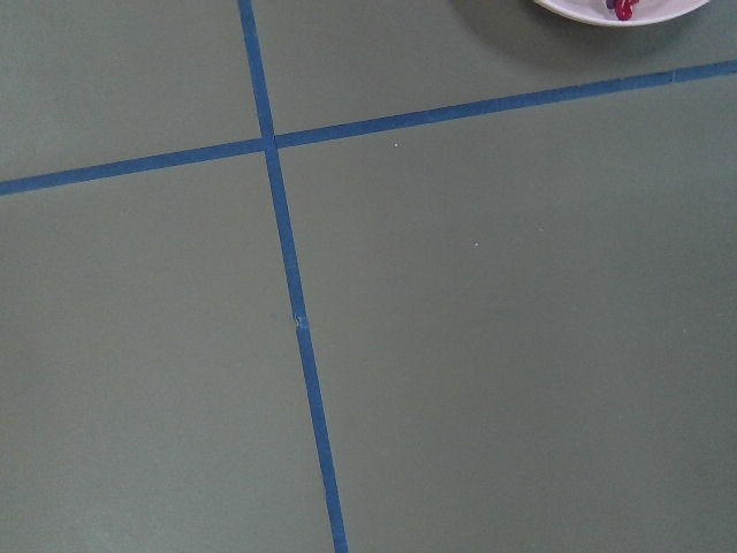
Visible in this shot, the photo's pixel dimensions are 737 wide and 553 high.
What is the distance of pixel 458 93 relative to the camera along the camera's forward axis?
397 mm

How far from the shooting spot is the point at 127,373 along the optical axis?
39.8cm

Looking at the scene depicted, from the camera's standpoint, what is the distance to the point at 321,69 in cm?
39.4

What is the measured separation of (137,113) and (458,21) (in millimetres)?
245

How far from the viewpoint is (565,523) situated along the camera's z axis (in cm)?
40.9

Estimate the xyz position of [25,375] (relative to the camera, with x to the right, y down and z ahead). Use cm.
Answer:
(-25.4, 7.1, 39.6)

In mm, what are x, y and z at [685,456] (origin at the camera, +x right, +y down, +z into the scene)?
(243, 136, 410)

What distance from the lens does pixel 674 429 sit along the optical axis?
1.341 ft

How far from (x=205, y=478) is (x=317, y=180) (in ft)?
0.78

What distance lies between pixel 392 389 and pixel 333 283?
3.59 inches

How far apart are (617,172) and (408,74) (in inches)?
6.80

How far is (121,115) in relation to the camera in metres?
0.39

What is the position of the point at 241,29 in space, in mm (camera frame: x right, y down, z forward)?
(-93, -183, 391)

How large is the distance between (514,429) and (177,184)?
0.31 meters

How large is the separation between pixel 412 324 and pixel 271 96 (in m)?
0.20

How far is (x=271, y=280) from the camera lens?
398 millimetres

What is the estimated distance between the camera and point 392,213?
398mm

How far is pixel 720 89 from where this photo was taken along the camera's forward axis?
0.40 metres
